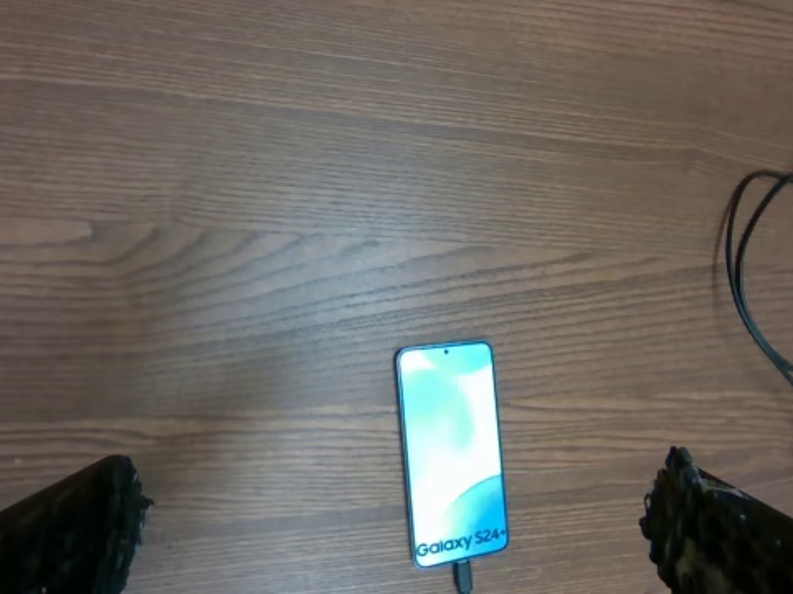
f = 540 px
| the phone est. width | 73mm |
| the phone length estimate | 158mm |
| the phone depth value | 396mm |
